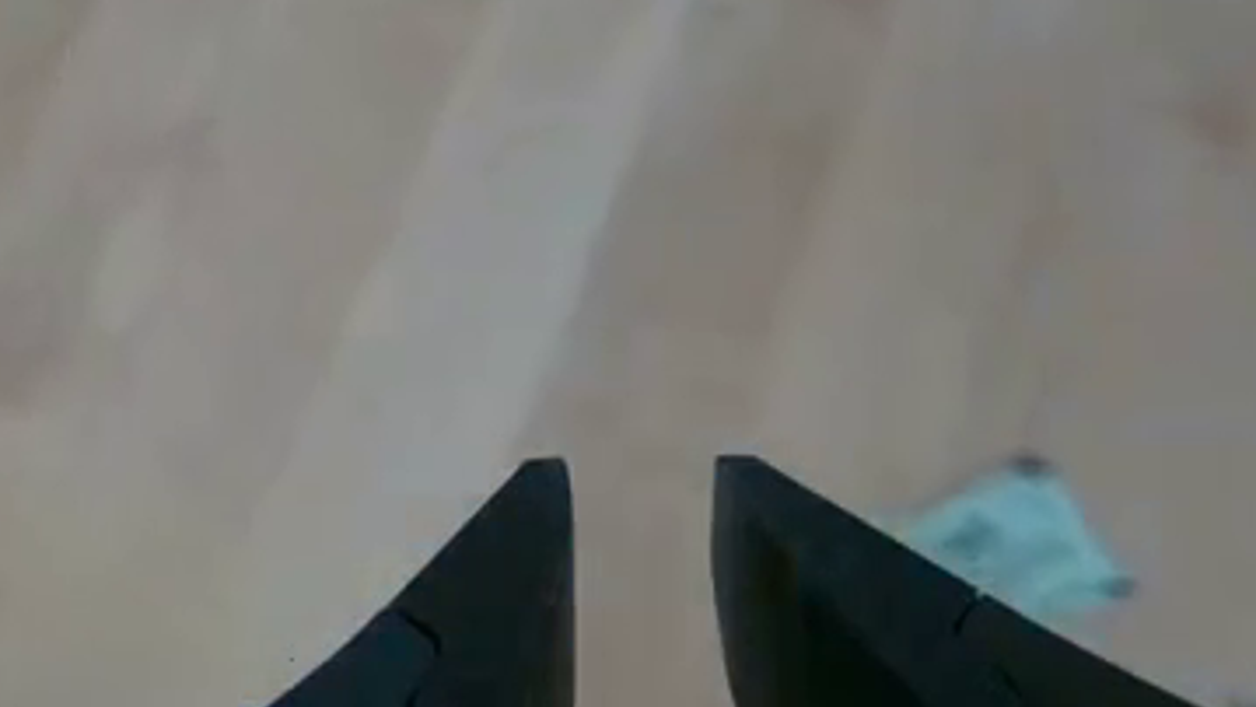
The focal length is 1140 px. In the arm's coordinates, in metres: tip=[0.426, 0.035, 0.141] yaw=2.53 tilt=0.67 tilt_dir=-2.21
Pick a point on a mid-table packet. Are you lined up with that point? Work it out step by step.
Mid-table packet: at (1005, 540)
Going straight down, the gripper lands at: (566, 593)
Offset right in the image ~ 0.093 m
Offset up in the image ~ 0.010 m
Image right, in the arm's axes = (cos(yaw), sin(yaw)) = (cos(2.53), sin(2.53)) = (-0.819, 0.574)
Image up, in the arm's axes = (-sin(yaw), cos(yaw)) = (-0.574, -0.819)
Move = offset right * image right + offset up * image up = 0.093 * (-0.819, 0.574) + 0.010 * (-0.574, -0.819) = (-0.082, 0.045) m
Goal = tip + move = (0.426, 0.035) + (-0.082, 0.045) = (0.344, 0.080) m
Distance to move = sqrt((-0.082)**2 + 0.045**2) = 0.094 m
Lined up (within 0.02 m)? 0.094 >= 0.02, so no
